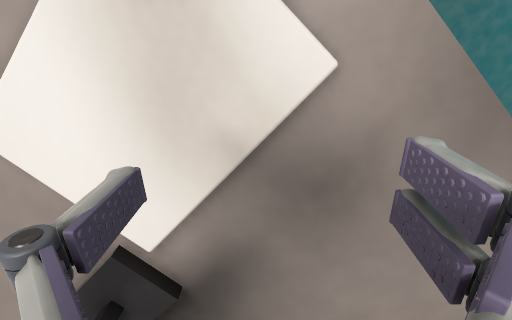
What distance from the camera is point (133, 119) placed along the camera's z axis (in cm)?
26.1

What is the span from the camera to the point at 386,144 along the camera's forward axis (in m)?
0.271

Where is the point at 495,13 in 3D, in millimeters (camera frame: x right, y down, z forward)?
(784, -479, 892)

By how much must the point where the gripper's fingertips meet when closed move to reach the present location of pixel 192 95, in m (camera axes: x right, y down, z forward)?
(-0.064, -0.070, 0.120)

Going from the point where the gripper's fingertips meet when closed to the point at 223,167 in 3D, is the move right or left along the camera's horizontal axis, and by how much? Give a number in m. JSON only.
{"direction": "left", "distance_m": 0.039}

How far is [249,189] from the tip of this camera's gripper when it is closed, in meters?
0.171

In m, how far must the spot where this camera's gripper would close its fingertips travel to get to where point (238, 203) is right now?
0.184

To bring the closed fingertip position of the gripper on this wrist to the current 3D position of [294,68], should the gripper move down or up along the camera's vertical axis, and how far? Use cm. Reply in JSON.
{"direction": "up", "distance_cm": 9.0}

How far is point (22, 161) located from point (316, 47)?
316 millimetres

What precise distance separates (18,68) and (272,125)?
0.774 feet

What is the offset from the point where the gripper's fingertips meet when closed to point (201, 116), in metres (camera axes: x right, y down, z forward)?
(-0.057, -0.052, 0.127)

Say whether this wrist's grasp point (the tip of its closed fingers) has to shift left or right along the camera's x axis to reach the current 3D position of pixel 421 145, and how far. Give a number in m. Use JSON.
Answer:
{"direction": "right", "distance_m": 0.061}

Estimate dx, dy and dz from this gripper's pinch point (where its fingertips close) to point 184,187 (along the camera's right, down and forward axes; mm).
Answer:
(-82, 19, 160)

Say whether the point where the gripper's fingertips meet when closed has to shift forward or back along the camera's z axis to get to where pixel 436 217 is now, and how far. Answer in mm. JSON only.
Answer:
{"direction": "back", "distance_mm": 23}

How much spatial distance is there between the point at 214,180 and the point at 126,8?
0.170 m

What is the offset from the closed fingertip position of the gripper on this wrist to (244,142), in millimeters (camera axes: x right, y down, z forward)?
(-17, -28, 136)

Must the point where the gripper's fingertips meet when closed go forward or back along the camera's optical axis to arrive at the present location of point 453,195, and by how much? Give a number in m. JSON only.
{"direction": "back", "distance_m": 0.041}

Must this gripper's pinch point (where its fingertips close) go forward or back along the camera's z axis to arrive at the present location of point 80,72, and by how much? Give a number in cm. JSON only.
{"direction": "forward", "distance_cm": 11.5}

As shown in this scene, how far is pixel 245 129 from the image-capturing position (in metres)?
0.261

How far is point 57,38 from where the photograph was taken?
0.234 m
